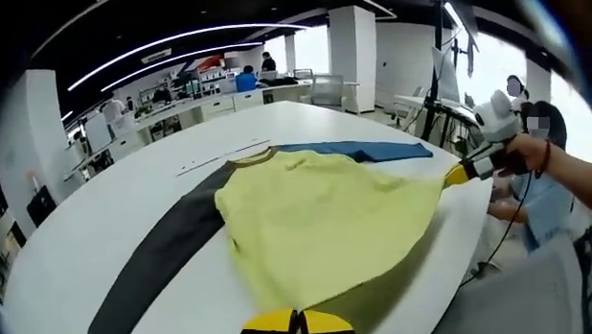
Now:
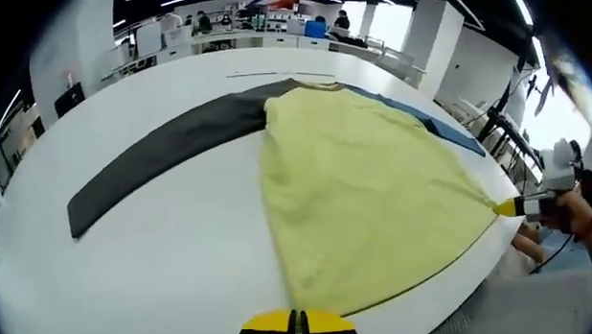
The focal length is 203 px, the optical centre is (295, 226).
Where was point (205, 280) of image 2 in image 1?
out of view
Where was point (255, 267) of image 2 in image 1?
out of view
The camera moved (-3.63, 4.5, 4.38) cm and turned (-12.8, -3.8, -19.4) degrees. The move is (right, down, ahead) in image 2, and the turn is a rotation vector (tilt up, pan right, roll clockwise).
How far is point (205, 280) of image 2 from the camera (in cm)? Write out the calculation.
In image 1: out of view, so can't triangulate
Depth by eye ≈ 13.4 cm
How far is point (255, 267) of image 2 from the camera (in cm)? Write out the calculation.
In image 1: out of view, so can't triangulate
Depth by eye ≈ 14.4 cm
